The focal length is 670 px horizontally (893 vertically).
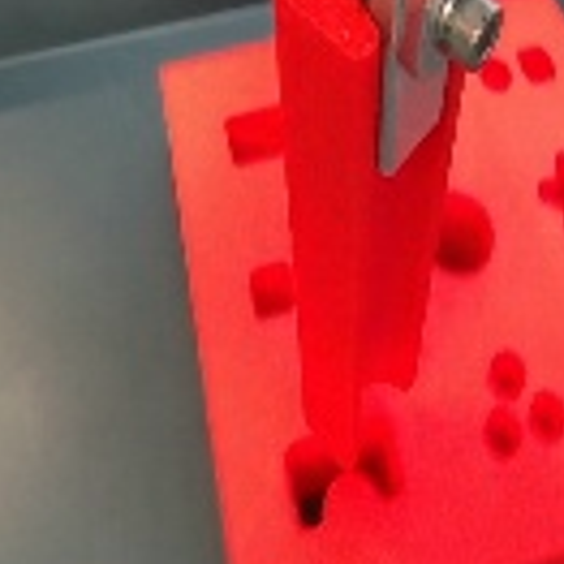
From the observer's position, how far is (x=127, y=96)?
1.351ft

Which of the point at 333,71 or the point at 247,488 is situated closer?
the point at 333,71

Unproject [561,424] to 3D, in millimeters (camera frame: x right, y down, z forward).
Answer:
(114, 43, 269)

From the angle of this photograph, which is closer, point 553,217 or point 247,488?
point 247,488

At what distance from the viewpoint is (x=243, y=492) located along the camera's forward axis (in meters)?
0.256

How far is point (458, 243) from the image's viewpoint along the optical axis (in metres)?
0.331

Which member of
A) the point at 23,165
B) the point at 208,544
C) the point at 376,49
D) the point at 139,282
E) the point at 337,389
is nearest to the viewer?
the point at 376,49

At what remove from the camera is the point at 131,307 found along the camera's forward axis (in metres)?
0.348

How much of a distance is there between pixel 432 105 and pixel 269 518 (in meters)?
0.149

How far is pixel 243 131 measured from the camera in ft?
1.124

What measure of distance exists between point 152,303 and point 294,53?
233 millimetres

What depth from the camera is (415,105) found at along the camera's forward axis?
0.447 ft

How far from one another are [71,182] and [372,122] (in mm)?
286

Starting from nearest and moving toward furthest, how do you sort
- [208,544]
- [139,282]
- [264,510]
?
[264,510], [208,544], [139,282]

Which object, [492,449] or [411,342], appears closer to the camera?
[411,342]

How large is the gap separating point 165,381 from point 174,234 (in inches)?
2.61

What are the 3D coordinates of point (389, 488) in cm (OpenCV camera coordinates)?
(4.4, 6.2, 27.2)

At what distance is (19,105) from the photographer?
16.10 inches

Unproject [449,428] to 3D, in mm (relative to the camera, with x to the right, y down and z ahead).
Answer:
(67, 43, 265)

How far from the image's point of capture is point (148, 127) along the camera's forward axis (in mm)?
401

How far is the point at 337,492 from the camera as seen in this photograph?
255 mm

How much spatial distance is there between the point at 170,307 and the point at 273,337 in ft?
0.275

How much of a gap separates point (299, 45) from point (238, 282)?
0.171 m
